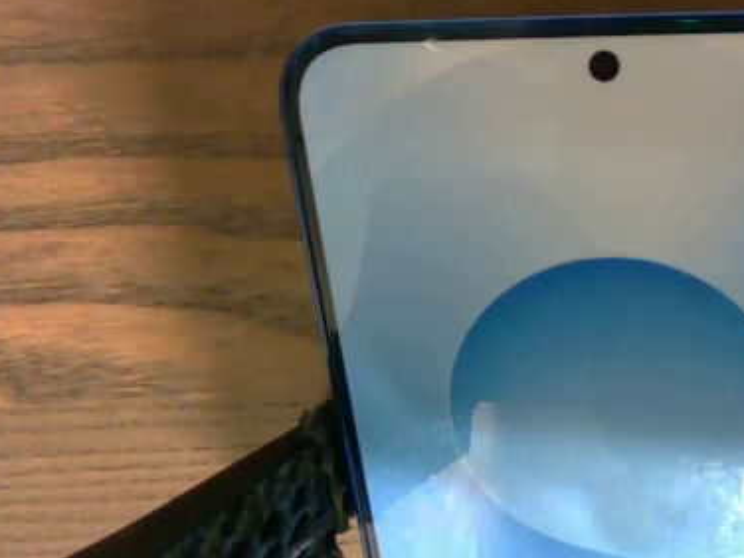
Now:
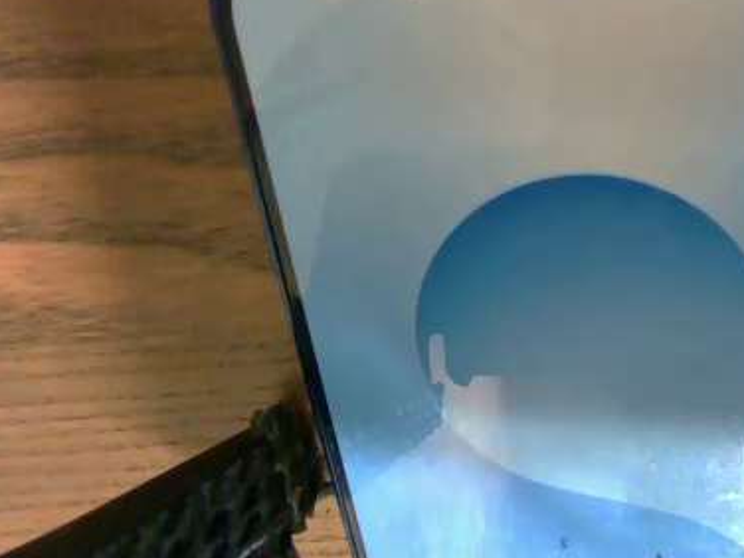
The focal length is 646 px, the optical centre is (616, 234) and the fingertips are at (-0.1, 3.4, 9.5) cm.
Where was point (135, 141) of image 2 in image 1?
[188, 214]
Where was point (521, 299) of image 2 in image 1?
[543, 368]
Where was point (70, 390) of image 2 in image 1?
[109, 442]
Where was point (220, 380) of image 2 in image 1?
[251, 436]
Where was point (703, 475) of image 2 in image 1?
[716, 538]
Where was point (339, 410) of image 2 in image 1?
[366, 441]
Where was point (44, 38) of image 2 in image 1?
[112, 121]
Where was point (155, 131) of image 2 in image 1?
[207, 206]
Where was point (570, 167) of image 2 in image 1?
[601, 251]
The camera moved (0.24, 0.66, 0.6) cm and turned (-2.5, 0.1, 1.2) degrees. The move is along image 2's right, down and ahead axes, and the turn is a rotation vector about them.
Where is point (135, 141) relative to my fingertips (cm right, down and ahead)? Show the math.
Match in image 1: (188, 214)
Lens distortion: small
With the camera's turn undone = (188, 214) rotated by (2.5, -0.1, -1.2) degrees = (185, 195)
Shift in y = 195 - 141 = 54 px
Pixels from centre = 195 - 234 = -39 px
Depth = (focal length * move down - pixels from centre * move ahead) / shift = (646 * 0.66 - (-39) * 0.6) / 54 = (426.36 - (-23.4)) / 54 = 449.76 / 54 = 8.3 cm
Right of the camera = (x - centre x) * depth / focal length = (135 - 616) * 8.3 / 646 = -6.2 cm
Down from the camera = (y - centre y) * depth / focal length = (141 - 234) * 8.3 / 646 = -1.2 cm
Offset = (right, down, depth) - fingertips = (-6.2, -1.2, 8.3) - (-0.1, 3.4, 9.5) = (-6.1, -4.6, -1.2) cm
If I closed now, would that point be between the fingertips? no
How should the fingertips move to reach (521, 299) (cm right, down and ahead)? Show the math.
Match in image 1: (543, 368)
Lens distortion: small
With the camera's turn undone = (543, 368) rotated by (2.5, -0.1, -1.2) degrees = (545, 340)
Shift in y = 340 - 299 = 41 px
Pixels from centre = 340 - 234 = 106 px
Depth = (focal length * move down - pixels from centre * move ahead) / shift = (646 * 0.66 - 106 * 0.6) / 41 = (426.36 - 63.6) / 41 = 362.76 / 41 = 8.8 cm
Right of the camera = (x - centre x) * depth / focal length = (521 - 616) * 8.8 / 646 = -1.3 cm
Down from the camera = (y - centre y) * depth / focal length = (299 - 234) * 8.8 / 646 = 0.9 cm
Offset = (right, down, depth) - fingertips = (-1.3, 0.9, 8.8) - (-0.1, 3.4, 9.5) = (-1.2, -2.5, -0.7) cm
If I closed now, would that point be between the fingertips? no
